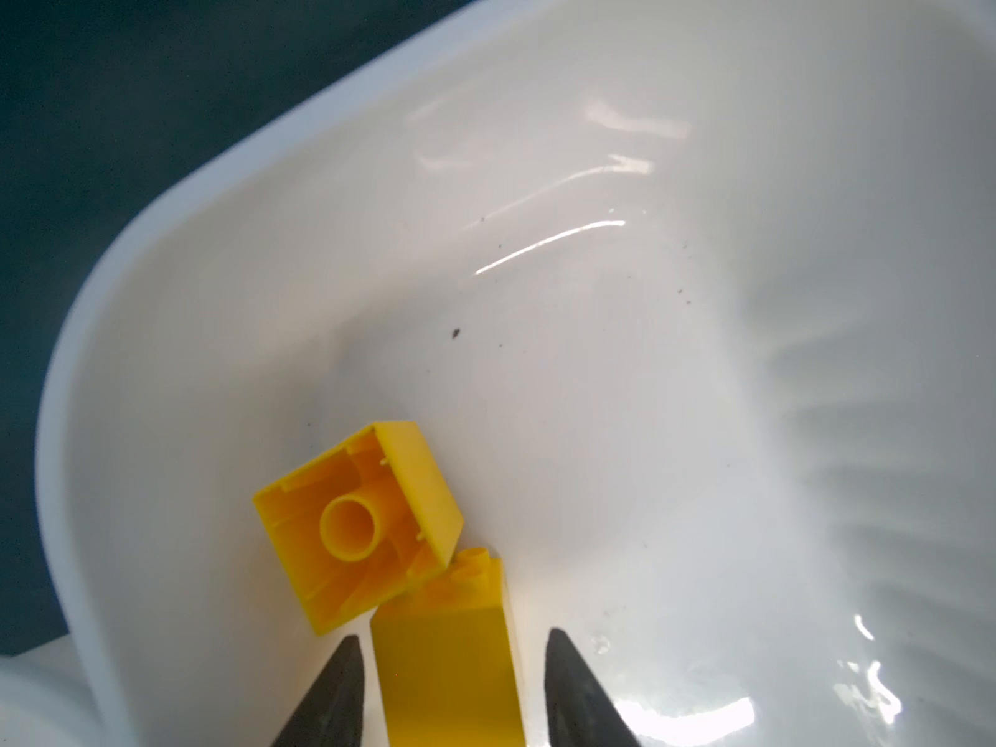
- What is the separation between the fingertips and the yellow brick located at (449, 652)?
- Close to 7 millimeters.
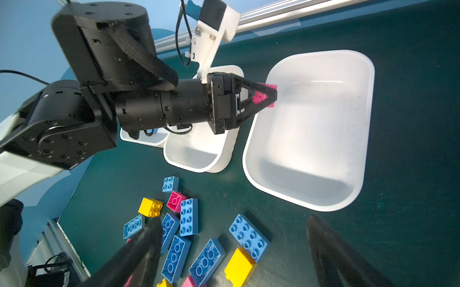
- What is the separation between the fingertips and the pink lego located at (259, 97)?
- Close to 173 millimeters.
